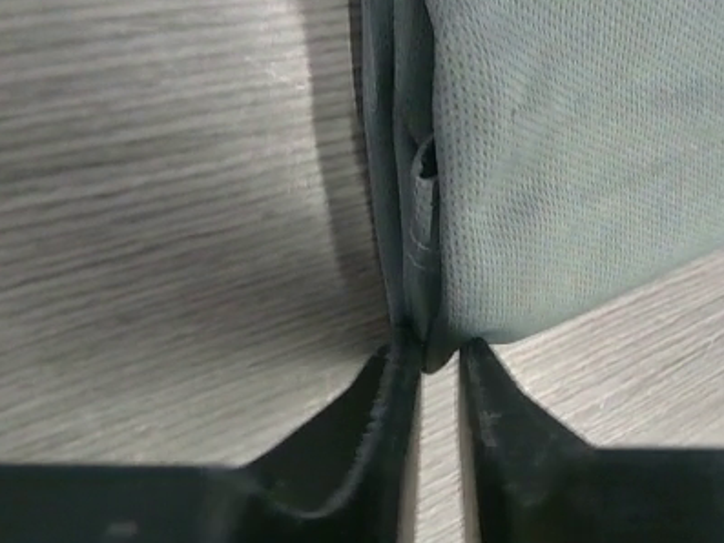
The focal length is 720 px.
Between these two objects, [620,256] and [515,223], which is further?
[620,256]

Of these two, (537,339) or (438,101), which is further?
(537,339)

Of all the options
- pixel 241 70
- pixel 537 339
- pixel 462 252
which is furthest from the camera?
pixel 537 339

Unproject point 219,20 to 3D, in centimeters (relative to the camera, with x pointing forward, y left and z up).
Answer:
(10.6, 2.0, 3.6)

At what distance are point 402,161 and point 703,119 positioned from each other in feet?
0.23

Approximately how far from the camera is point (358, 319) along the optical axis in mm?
145

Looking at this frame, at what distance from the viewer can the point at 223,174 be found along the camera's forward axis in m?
0.12

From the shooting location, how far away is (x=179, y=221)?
0.385 ft

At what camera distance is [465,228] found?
129 mm

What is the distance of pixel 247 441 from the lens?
145mm

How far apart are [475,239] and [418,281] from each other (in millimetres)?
14

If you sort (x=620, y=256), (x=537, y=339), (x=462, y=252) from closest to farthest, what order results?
(x=462, y=252), (x=620, y=256), (x=537, y=339)

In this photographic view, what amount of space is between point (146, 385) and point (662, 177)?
0.11 meters

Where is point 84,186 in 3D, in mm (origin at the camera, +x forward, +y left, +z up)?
(108, 39, 12)

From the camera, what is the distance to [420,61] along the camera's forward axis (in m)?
0.12

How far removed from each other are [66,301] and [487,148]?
2.80 inches

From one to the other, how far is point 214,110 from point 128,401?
0.172ft

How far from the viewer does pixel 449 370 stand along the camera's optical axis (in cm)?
16.8

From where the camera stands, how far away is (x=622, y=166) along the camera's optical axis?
0.14 meters

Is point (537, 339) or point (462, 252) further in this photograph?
point (537, 339)

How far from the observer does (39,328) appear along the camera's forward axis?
11.4cm

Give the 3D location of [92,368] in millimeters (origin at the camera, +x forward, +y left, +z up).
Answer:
(122, 43, -16)

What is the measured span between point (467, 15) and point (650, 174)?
61 mm
